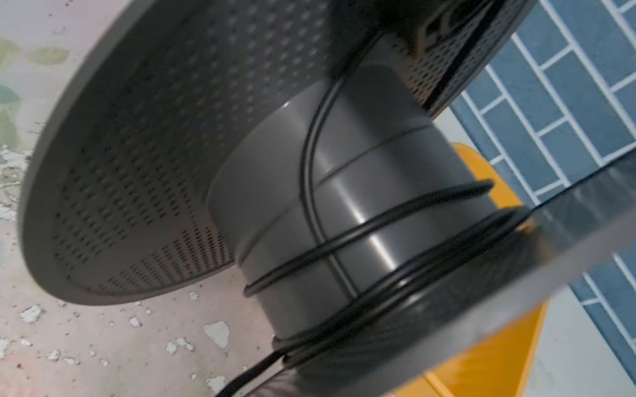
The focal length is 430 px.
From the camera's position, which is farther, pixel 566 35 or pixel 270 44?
pixel 566 35

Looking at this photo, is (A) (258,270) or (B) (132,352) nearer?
(A) (258,270)

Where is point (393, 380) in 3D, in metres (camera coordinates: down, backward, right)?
(0.027, -0.068, 0.011)

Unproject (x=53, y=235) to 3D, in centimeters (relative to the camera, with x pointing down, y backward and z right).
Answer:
(0.9, -10.7, -7.2)

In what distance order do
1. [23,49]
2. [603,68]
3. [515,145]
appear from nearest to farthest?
[23,49] < [603,68] < [515,145]

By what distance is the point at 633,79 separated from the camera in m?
0.56

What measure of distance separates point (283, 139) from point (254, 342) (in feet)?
0.76

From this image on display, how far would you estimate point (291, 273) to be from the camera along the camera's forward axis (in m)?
0.12

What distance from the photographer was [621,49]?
0.55m

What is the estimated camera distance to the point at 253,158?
4.84 inches

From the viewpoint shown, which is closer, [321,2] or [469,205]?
[321,2]

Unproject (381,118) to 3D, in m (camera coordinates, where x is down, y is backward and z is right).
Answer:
(-0.019, -0.123, 0.015)

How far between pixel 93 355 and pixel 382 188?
0.22 metres

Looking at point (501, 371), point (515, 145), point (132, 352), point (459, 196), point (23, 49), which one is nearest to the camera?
point (459, 196)

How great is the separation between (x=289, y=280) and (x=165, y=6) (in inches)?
2.84

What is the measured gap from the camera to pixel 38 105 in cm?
29.5

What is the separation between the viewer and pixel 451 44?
153mm

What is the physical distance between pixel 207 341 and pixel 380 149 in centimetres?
22.6

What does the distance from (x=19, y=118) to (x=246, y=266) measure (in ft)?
0.83

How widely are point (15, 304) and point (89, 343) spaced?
50 millimetres

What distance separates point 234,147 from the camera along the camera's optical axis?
4.84 inches

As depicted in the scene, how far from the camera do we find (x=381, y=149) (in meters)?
0.12

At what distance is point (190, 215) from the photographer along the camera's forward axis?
143 mm
